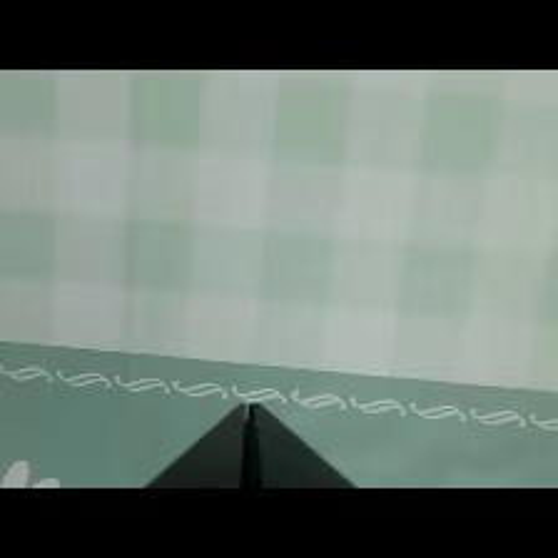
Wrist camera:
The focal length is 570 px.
Could you tell me how far apart point [41, 98] and point [123, 412] really are? Round it. Spell it out.
Answer: nineteen centimetres
I'd like the distance from the camera to point [529, 183]. Round it. Spell it out.
Answer: thirty-two centimetres
Point [123, 412] is how far from the camera? Round it. Spell it out.
Answer: thirty-five centimetres
From this vantage point, how far off is point [41, 98]? Round it. Spell it out.
Answer: thirty-three centimetres
